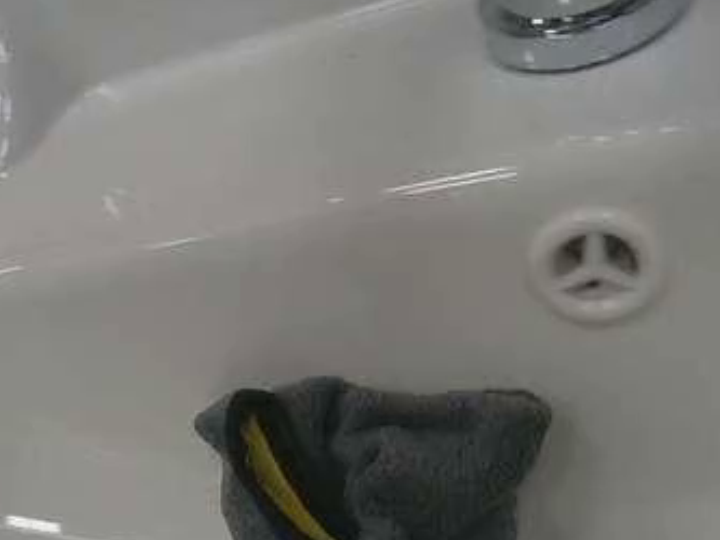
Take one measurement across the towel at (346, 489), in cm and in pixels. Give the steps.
Real size ≈ 7.5 cm
Edge pixels: (224, 487), (516, 493)
Size in pixels = √((516 − 224)² + (493 − 487)²) = 292 px
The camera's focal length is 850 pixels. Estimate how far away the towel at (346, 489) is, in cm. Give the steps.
Depth = focal length × real size / size in pixels = 850 × 7.5 / 292 = 21.8 cm
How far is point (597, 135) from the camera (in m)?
0.178
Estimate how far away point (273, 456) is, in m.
0.216
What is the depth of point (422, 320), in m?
0.204
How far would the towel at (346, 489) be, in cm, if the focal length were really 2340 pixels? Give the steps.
Depth = focal length × real size / size in pixels = 2340 × 7.5 / 292 = 60.1 cm
